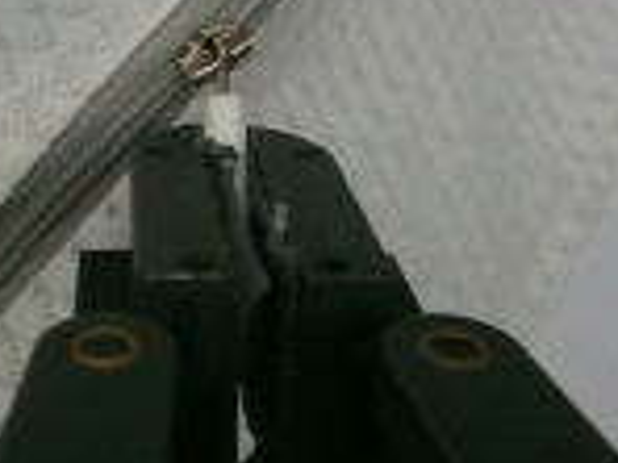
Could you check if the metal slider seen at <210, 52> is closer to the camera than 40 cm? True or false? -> true
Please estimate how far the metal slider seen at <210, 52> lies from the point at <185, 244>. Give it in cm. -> I'd say 7.6 cm.
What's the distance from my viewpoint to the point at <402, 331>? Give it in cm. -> It's about 7.6 cm away.
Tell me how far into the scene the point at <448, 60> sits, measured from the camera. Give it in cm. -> I'd estimate 17.5 cm.
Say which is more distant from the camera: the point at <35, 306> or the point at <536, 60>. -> It's the point at <536, 60>.
